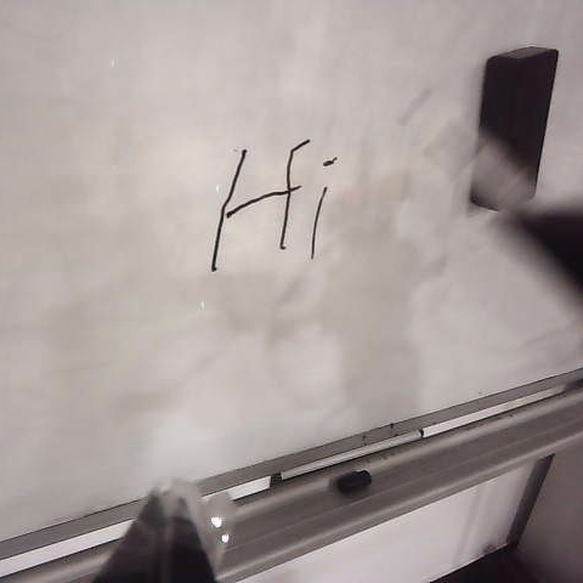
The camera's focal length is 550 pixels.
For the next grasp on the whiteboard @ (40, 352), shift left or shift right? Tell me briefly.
Should be left.
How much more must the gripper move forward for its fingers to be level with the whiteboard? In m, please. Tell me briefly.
Roughly 0.15 metres.
